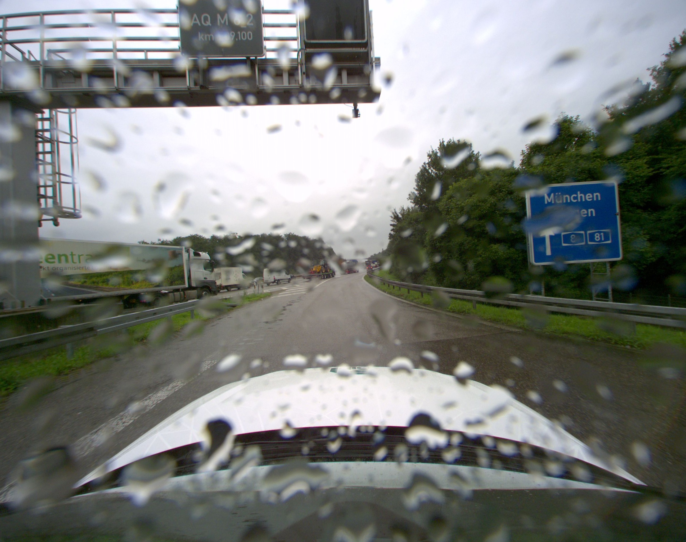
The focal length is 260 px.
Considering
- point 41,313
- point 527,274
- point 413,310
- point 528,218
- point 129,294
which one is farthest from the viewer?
point 129,294

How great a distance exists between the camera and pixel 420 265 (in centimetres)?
2628

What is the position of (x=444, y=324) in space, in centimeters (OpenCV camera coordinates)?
(255, 144, 679)

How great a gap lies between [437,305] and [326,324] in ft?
15.5

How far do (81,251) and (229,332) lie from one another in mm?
11640

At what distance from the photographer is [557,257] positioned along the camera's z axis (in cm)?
733

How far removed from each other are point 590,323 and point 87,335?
35.8ft

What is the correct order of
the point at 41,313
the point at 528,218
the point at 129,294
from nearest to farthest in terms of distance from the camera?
the point at 41,313, the point at 528,218, the point at 129,294

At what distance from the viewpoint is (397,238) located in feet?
122

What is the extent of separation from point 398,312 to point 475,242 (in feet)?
21.3

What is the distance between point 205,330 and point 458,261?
1199cm

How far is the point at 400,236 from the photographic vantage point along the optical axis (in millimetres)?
30554

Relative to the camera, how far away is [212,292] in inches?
796

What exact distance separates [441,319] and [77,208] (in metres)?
10.4

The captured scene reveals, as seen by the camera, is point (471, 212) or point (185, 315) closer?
point (185, 315)

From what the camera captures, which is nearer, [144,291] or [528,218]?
[528,218]

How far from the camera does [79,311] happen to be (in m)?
6.34

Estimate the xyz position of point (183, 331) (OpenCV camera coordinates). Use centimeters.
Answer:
(-480, 179, 749)

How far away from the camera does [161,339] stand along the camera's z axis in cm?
664

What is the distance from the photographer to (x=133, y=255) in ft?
48.3

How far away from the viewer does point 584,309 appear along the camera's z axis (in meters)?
5.09

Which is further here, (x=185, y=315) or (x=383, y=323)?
(x=185, y=315)

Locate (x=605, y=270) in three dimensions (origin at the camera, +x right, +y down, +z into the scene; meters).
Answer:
(9.66, 0.02, 9.63)
